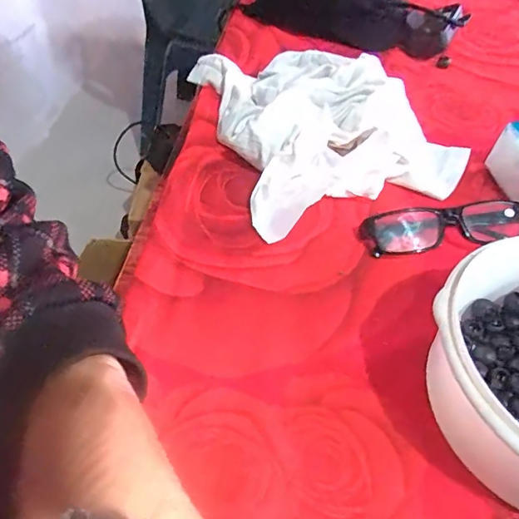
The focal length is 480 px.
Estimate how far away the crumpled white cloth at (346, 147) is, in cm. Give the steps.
Opposite edges: (188, 77), (469, 156)
True size ~ 28.9 cm
Apparent size = sqrt((469 - 188)**2 + (156 - 77)**2) = 292 px
Depth = focal length * true size / apparent size = 480 * 28.9 / 292 = 47.5 cm
